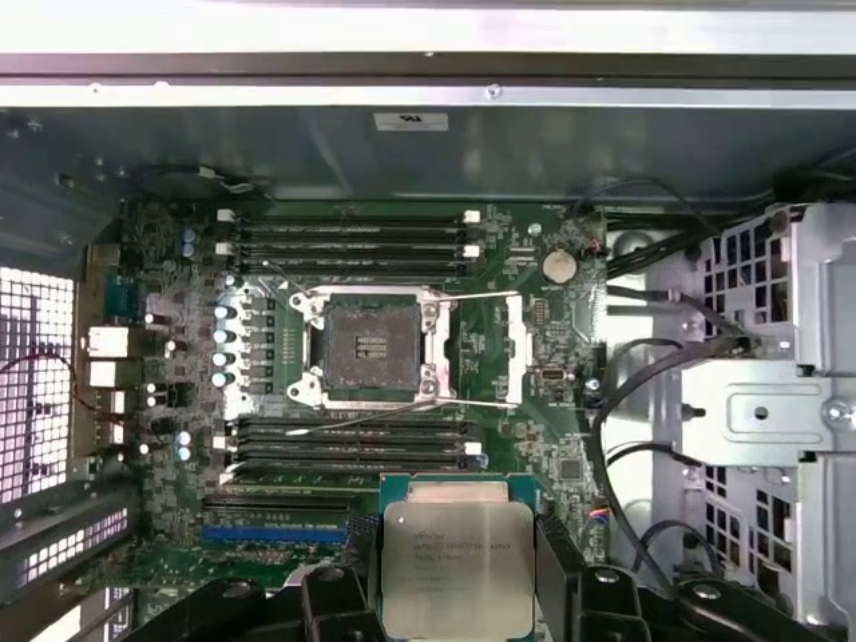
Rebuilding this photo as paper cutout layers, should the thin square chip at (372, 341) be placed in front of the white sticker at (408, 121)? No
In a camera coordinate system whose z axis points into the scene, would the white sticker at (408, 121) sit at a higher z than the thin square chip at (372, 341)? No
